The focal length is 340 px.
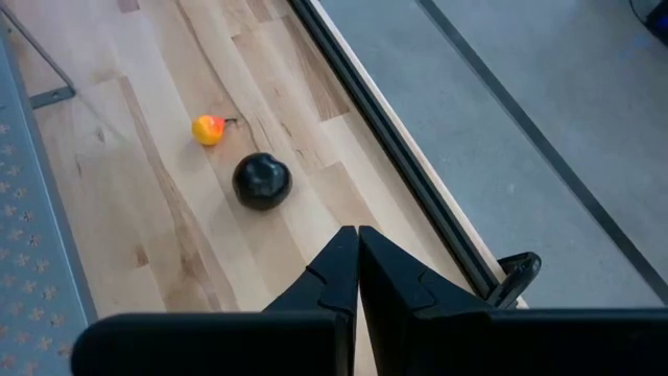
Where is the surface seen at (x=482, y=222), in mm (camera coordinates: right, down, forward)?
(594, 147, 1342)

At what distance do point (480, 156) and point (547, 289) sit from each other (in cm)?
58.0

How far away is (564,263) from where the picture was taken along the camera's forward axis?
4.337 ft

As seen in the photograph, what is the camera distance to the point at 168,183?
35.2 centimetres

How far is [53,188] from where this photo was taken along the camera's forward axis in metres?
0.209

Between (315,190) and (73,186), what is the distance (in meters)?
0.244

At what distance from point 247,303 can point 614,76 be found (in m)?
2.225

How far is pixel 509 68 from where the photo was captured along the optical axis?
5.553ft

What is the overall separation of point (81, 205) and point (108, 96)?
5.13 inches

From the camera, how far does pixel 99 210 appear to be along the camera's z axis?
0.333m

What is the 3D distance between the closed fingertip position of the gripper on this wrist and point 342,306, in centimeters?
5.0

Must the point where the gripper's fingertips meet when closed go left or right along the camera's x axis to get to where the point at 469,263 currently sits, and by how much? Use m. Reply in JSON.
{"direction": "right", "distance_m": 0.129}

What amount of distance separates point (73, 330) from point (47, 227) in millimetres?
62

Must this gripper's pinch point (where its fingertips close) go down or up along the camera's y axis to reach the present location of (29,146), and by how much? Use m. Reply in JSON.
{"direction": "up", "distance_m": 0.043}

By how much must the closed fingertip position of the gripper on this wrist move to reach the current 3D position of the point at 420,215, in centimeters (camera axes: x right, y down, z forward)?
(8.6, 1.4, 26.5)

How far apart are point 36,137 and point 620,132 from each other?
2.129 meters

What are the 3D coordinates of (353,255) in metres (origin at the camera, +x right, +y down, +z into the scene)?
(0.005, 0.017, 0.083)

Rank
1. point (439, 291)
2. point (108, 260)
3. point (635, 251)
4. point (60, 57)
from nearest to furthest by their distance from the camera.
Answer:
point (439, 291) < point (108, 260) < point (60, 57) < point (635, 251)

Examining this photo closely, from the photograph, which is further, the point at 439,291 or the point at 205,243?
the point at 205,243

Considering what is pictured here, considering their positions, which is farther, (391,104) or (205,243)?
(391,104)

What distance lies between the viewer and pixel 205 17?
44.4 centimetres

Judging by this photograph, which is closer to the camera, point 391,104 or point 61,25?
point 61,25

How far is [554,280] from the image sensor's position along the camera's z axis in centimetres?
129.0

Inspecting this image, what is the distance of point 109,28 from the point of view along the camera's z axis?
418 millimetres

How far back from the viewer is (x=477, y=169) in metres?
1.437

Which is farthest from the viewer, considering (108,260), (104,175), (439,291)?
(104,175)

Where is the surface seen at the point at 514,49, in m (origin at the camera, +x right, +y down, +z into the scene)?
(0.942, -0.704, 1.749)
